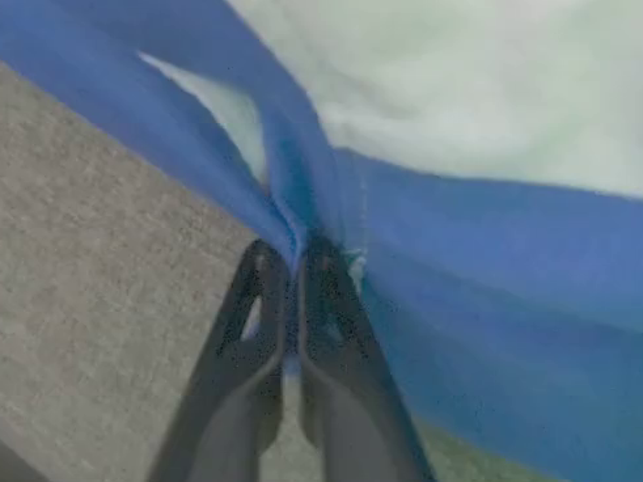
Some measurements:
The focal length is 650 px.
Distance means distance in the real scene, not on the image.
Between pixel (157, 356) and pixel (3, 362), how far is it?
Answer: Around 3.2 centimeters, point to point.
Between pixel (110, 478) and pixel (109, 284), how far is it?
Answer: Around 3.7 centimeters, point to point.
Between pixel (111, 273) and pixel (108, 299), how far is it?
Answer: Around 0.5 centimeters, point to point.
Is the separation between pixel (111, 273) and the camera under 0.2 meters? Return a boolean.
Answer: True
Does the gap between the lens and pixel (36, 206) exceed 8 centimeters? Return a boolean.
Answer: True
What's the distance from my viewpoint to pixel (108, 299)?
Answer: About 11.9 centimeters.
